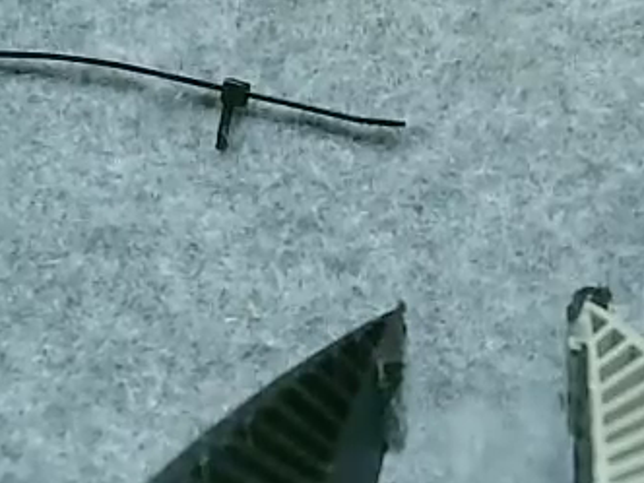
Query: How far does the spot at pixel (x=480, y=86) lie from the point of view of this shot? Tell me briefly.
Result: About 16.2 centimeters from the camera.
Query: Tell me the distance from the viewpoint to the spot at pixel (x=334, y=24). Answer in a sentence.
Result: The camera is 17.2 centimeters from the spot at pixel (x=334, y=24).
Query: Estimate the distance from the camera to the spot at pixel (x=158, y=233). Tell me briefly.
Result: Maybe 17.9 centimeters.
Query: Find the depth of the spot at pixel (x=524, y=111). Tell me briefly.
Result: Somewhere near 15.9 centimeters.
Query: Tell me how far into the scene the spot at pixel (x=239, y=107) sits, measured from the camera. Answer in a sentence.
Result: It's roughly 17.5 centimeters from the lens.
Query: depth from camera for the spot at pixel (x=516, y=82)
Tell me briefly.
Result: Looks like 16.0 centimeters.
